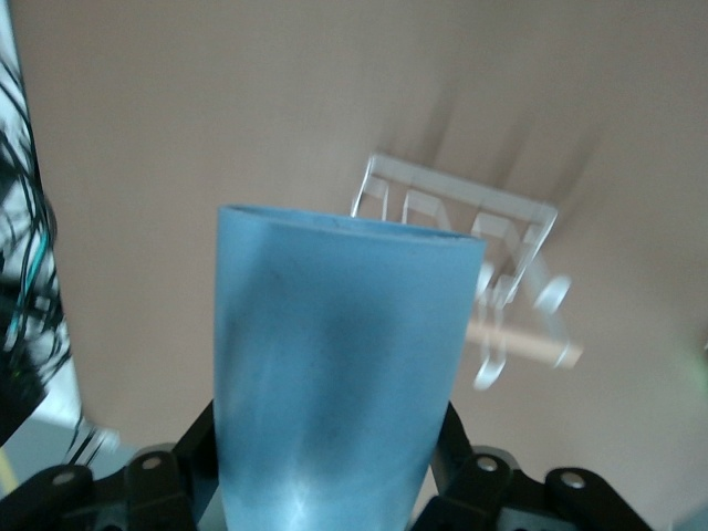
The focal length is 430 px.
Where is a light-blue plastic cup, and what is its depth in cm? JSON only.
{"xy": [343, 312], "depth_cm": 10.4}
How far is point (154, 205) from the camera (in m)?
0.562
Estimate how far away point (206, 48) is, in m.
0.447
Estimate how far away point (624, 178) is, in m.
0.476
